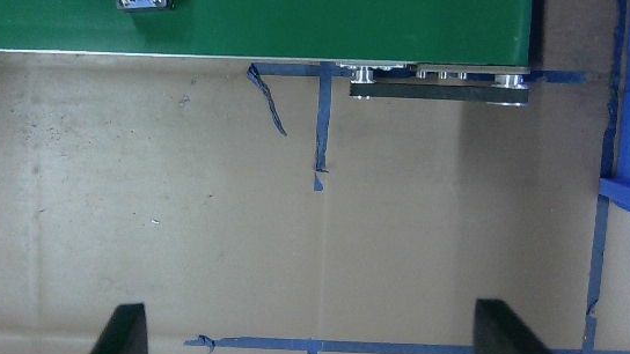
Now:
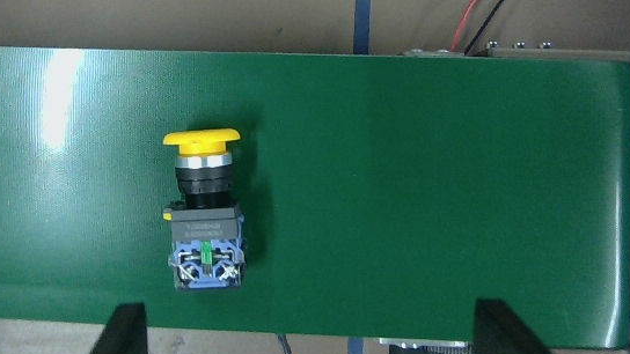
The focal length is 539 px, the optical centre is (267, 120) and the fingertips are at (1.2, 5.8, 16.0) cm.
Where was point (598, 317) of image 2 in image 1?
[504, 39]
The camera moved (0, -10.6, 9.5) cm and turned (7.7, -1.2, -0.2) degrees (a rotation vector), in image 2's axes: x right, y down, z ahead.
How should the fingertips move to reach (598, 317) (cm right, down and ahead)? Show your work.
Match in image 1: (504, 39)
Lens distortion: small
Without the rotation = (504, 39) rotated by (-7.7, 1.2, 0.2) degrees = (515, 112)
Disparity in y = 112 − 317 = -205 px
Pixels from centre = 112 − 120 = -8 px
Depth = (focal length × move down − pixels from centre × move ahead) ÷ disparity = (539 × (-10.6) − (-8) × 9.5) ÷ (-205) = (-5713.4 − (-76)) ÷ (-205) = -5637.4 ÷ (-205) = 27.5 cm
Right of the camera = (x − centre x) × depth ÷ focal length = (598 − 267) × 27.5 ÷ 539 = 16.9 cm
Down from the camera = (y − centre y) × depth ÷ focal length = (317 − 120) × 27.5 ÷ 539 = 10.1 cm
Offset = (right, down, depth) − fingertips = (16.9, 10.1, 27.5) − (1.2, 5.8, 16.0) = (15.7, 4.3, 11.5) cm
Between the fingers? no
